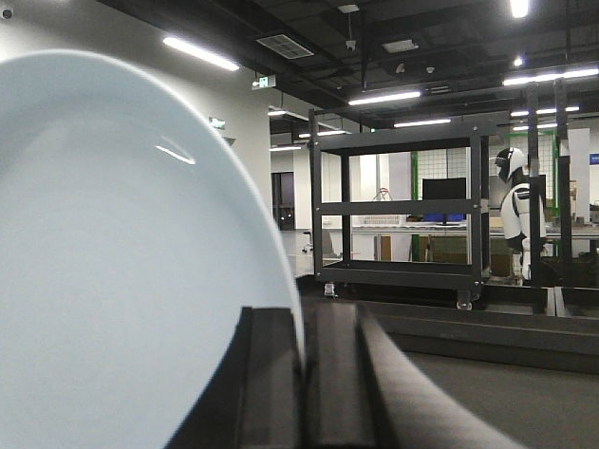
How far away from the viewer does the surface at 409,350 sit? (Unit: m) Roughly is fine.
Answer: 1.14 metres
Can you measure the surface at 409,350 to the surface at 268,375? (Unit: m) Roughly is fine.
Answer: 1.12 metres
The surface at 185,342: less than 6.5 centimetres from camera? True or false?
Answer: False
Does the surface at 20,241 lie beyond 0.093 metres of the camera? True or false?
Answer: True
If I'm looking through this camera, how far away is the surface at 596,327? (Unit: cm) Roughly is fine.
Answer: 100 centimetres
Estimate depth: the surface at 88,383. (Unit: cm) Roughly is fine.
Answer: 16 centimetres
